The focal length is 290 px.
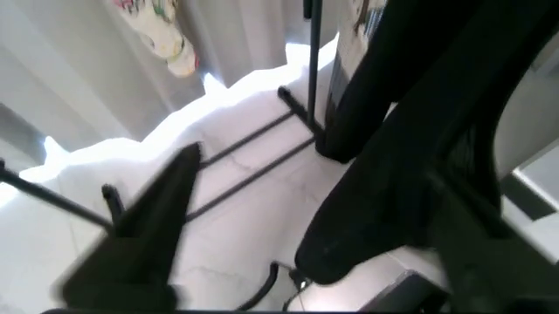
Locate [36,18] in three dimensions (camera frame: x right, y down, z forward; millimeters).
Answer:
(-539, -312, 628)

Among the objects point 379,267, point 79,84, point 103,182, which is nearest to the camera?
point 379,267

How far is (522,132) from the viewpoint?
3.227 ft

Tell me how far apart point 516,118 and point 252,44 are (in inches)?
38.77

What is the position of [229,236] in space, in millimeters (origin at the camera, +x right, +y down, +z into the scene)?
(-142, 232, 835)

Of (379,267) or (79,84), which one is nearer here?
(379,267)

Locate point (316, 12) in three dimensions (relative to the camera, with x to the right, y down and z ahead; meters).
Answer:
(0.087, -0.326, 0.633)

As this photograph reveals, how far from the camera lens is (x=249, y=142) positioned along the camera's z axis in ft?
3.258

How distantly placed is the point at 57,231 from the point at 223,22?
0.815 meters

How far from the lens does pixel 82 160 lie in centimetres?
95.6

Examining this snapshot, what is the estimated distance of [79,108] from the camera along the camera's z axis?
0.826m

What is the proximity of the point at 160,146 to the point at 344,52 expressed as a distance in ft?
2.220

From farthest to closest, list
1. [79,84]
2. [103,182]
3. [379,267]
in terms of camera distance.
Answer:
[103,182], [79,84], [379,267]

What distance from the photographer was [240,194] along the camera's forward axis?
0.900m

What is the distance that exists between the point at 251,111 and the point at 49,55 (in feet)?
1.952

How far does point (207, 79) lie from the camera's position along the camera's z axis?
3.422 feet

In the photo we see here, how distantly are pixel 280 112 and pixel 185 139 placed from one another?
0.355 m

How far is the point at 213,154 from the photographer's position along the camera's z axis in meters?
0.973

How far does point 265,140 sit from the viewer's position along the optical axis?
0.995 meters

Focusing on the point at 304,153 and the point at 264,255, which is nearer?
the point at 264,255

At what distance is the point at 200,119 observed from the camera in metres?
1.033

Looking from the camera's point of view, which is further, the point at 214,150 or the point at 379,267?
the point at 214,150

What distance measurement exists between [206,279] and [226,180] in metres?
0.304
